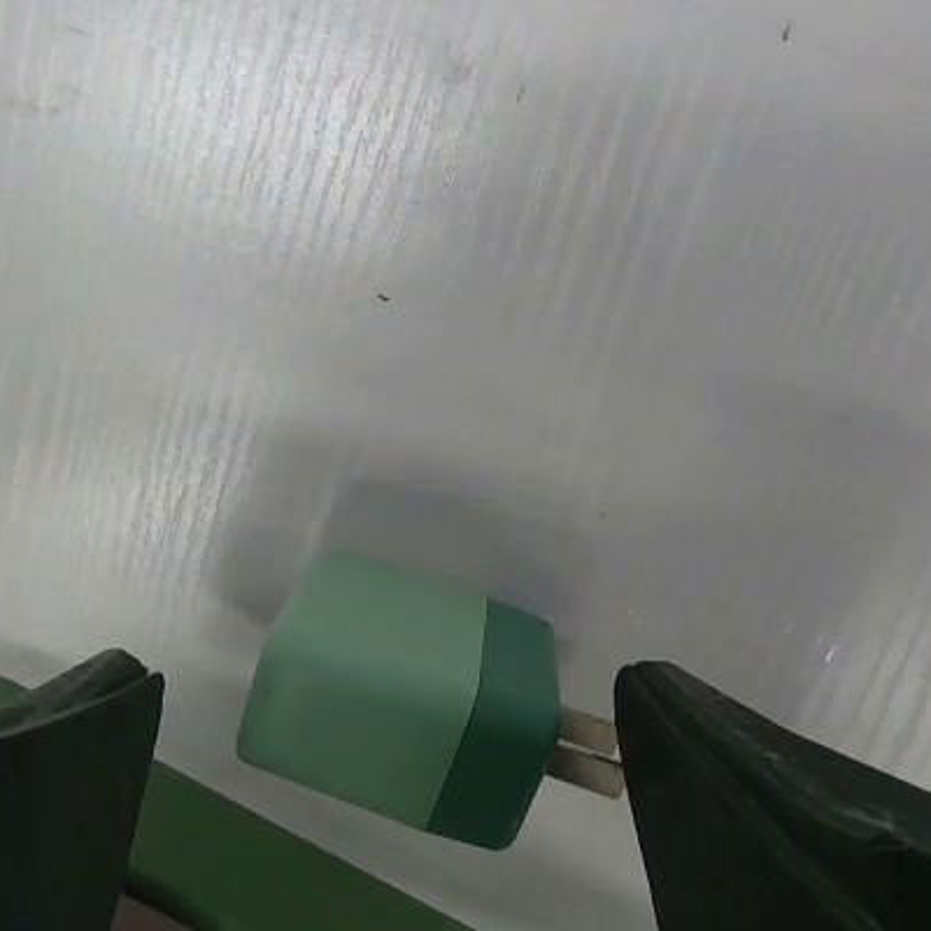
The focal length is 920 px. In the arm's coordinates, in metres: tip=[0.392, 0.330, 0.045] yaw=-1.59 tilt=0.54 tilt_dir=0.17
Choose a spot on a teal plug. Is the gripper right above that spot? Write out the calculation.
Teal plug: at (408, 687)
Going straight down, the gripper lands at: (383, 665)
Error right in the picture: about 0.005 m
Error up in the picture: about 0.005 m (as if seen from straight overhead; perspective puts the point's pixel below the landing spot)
Picture right, in the arm's axes = (cos(yaw), sin(yaw)) = (cos(-1.59), sin(-1.59)) = (-0.019, -1.000)
Picture up, in the arm's axes = (-sin(yaw), cos(yaw)) = (1.000, -0.019)
Move = error right * picture right + error up * picture up = 0.005 * (-0.019, -1.000) + 0.005 * (1.000, -0.019) = (0.005, -0.005) m
Goal = tip + move = (0.392, 0.330) + (0.005, -0.005) = (0.397, 0.325) m
Distance to move = sqrt(0.005^2 + (-0.005)^2) = 0.007 m
Lined up (within 0.02 m)? 0.007 < 0.02, so yes
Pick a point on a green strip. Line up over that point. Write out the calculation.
Green strip: at (494, 778)
Going straight down, the gripper lands at: (383, 665)
Error right in the picture: about 0.018 m
Error up in the picture: about -0.009 m
Picture right, in the arm's axes = (cos(yaw), sin(yaw)) = (cos(-1.59), sin(-1.59)) = (-0.019, -1.000)
Picture up, in the arm's axes = (-sin(yaw), cos(yaw)) = (1.000, -0.019)
Move = error right * picture right + error up * picture up = 0.018 * (-0.019, -1.000) + (-0.009) * (1.000, -0.019) = (-0.009, -0.018) m
Goal = tip + move = (0.392, 0.330) + (-0.009, -0.018) = (0.383, 0.312) m
Distance to move = sqrt((-0.009)^2 + (-0.018)^2) = 0.02012 m
Lined up before moving (within 0.02 m)? 0.02012 >= 0.02, so no
